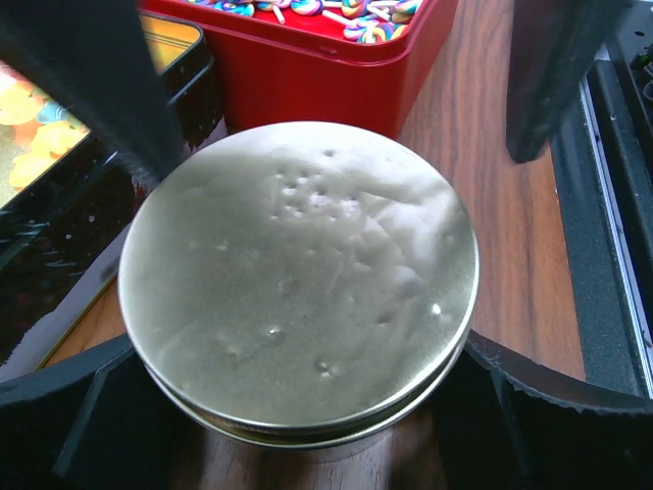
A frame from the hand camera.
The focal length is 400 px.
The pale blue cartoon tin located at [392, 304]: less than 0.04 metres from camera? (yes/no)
not found
